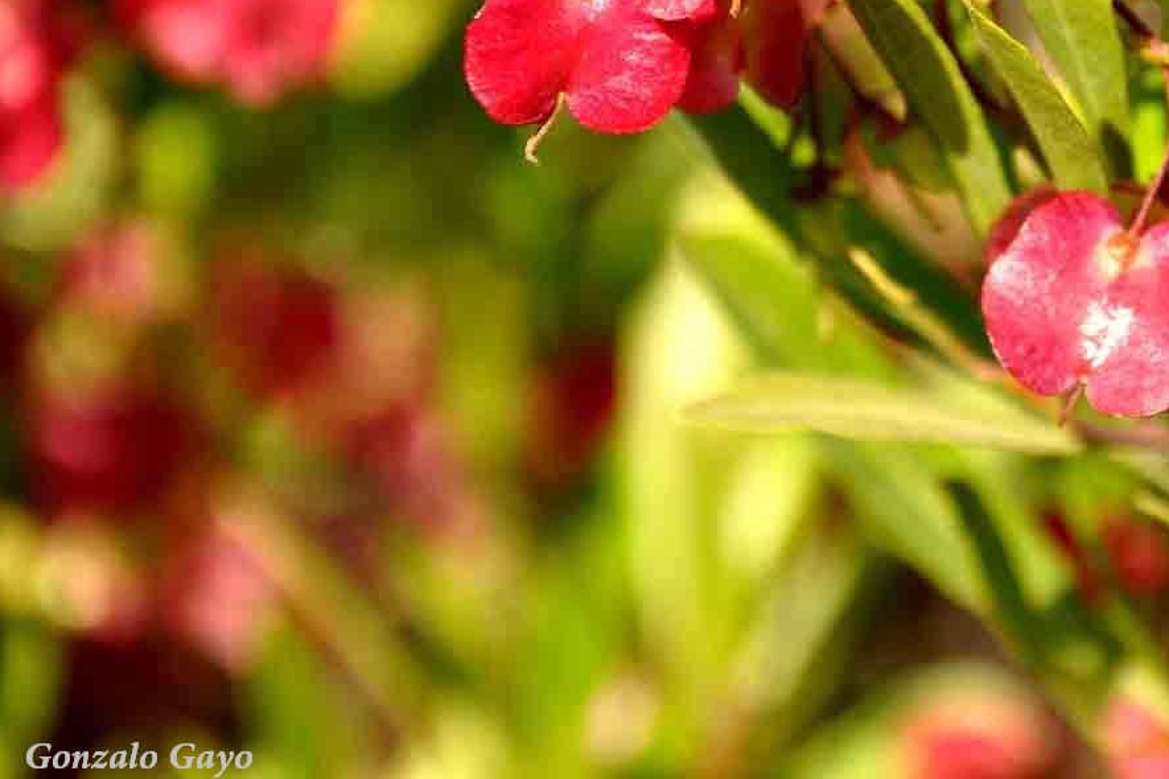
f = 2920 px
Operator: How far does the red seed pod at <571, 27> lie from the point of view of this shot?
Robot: Maybe 0.23 metres.
